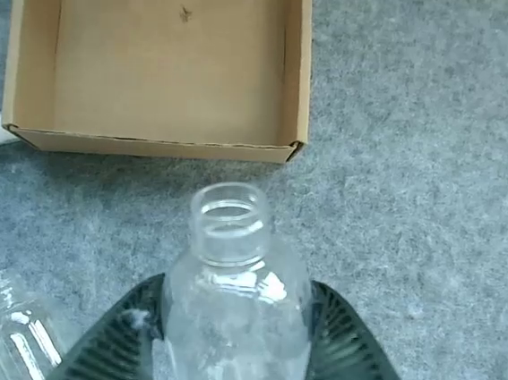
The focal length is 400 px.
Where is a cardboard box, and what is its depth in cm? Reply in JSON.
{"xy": [149, 78], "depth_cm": 24.7}
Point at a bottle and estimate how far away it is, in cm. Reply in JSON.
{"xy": [23, 346], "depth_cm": 22.6}
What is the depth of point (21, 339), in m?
0.227
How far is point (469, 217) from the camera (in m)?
0.248
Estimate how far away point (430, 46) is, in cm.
26.1
